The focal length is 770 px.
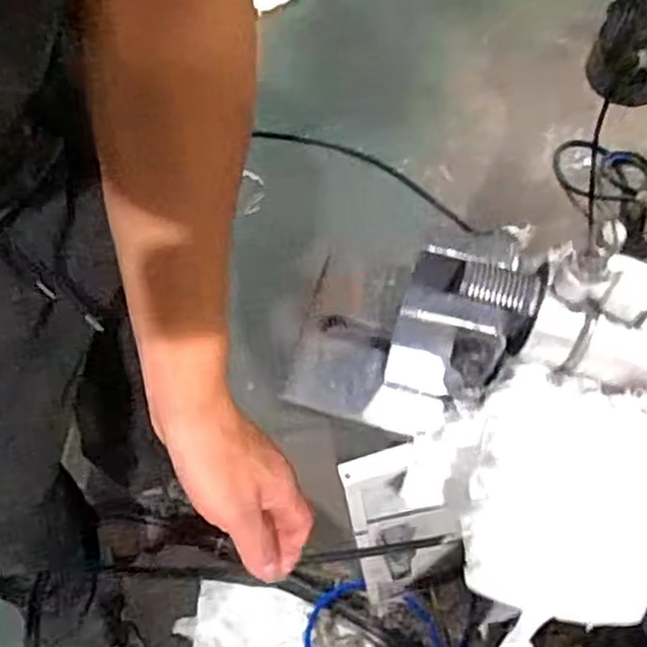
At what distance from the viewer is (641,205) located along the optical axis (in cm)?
145.8

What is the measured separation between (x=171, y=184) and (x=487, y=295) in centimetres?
18.8

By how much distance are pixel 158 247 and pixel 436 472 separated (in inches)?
7.47

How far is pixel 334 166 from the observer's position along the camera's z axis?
5.403 ft

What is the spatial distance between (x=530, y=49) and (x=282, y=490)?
171.9cm

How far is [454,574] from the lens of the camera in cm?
115.2

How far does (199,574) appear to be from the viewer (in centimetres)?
112.5

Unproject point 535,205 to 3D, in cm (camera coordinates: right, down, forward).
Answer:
(41.4, -22.4, 156.3)

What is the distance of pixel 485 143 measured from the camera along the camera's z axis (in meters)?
1.62

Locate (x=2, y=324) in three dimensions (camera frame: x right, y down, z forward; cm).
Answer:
(-22.7, 0.3, 53.4)

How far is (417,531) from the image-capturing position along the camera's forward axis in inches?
30.09

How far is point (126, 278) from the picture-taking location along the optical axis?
413 millimetres

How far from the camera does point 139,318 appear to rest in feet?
1.36

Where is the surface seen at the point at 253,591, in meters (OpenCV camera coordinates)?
(-0.107, 0.405, 1.115)

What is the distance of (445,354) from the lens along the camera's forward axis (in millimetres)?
309
